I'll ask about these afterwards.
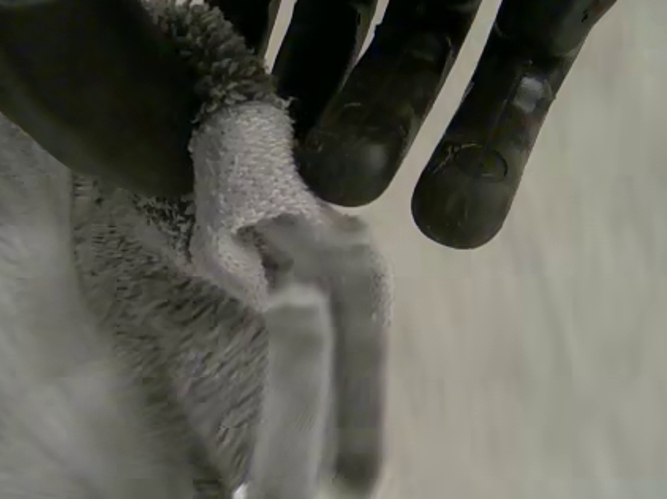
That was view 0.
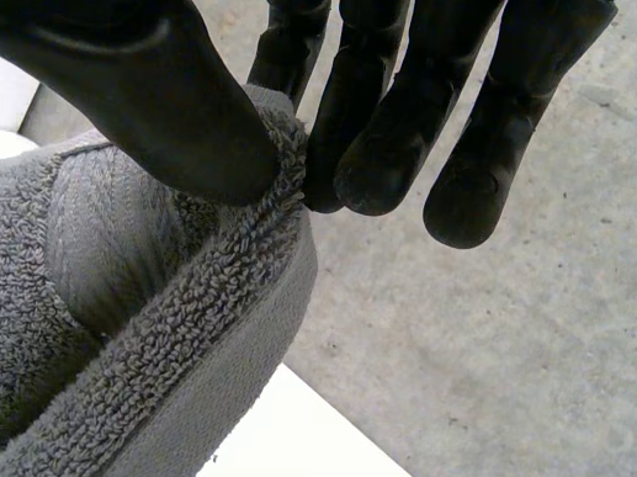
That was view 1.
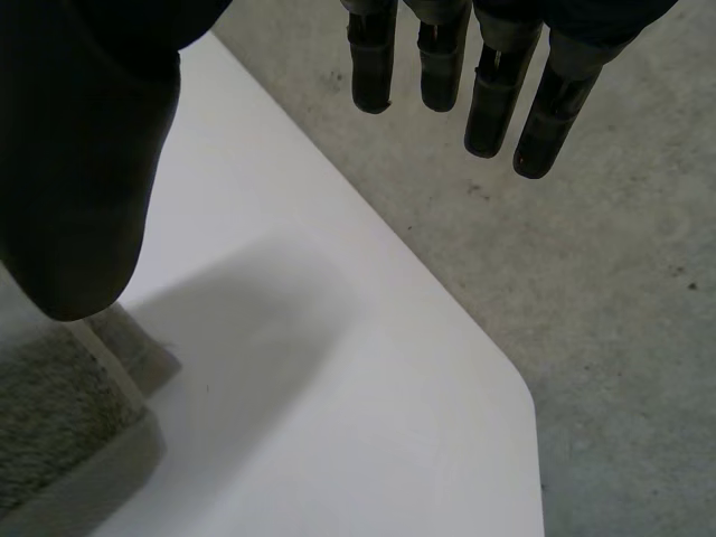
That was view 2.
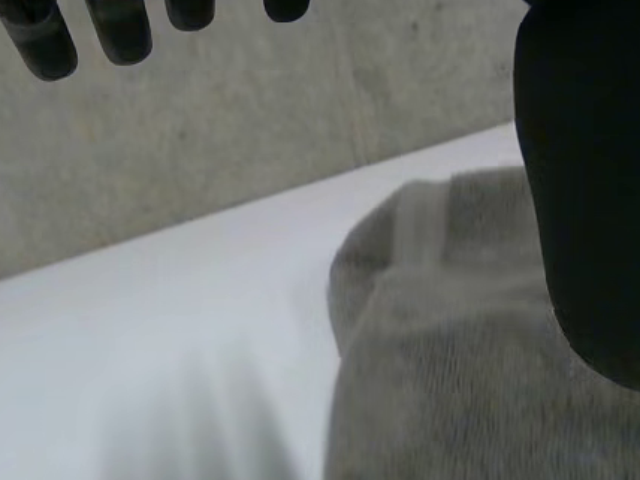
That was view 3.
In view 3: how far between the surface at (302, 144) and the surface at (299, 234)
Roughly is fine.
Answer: 173 mm.
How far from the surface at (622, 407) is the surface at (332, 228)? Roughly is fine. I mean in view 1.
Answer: 454 mm.
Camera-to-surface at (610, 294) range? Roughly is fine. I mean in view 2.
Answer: 540 mm.
